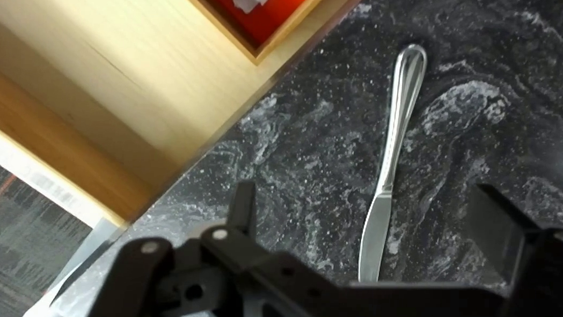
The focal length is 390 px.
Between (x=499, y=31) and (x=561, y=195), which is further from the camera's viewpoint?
(x=561, y=195)

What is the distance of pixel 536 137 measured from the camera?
12.11 inches

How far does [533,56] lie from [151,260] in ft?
0.977

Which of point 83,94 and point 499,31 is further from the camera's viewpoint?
point 83,94

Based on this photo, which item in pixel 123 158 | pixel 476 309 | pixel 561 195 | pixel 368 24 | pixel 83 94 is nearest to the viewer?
pixel 476 309

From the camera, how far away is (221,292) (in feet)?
0.383

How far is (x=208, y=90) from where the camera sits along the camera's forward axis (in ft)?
1.423

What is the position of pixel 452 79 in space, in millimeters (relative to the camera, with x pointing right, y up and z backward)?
(125, 57, -285)

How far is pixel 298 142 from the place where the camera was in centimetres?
29.8

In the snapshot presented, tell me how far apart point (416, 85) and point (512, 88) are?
7.7 cm

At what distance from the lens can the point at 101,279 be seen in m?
0.338

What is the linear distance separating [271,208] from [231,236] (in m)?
0.206

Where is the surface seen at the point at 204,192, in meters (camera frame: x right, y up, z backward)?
(-0.061, -0.027, -0.311)

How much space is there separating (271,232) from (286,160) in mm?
66

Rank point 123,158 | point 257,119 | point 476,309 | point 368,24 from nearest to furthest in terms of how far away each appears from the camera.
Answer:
point 476,309 → point 368,24 → point 257,119 → point 123,158

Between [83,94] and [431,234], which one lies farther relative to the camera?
[83,94]

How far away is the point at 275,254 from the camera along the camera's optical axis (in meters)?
0.098

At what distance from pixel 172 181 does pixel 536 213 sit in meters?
0.311

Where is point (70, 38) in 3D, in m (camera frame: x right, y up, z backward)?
(-0.214, 0.121, -0.404)

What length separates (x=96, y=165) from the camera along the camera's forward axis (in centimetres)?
42.5

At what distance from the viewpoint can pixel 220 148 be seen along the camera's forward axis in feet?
0.973

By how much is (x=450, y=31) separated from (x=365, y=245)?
7.08 inches

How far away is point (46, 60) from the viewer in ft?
1.350
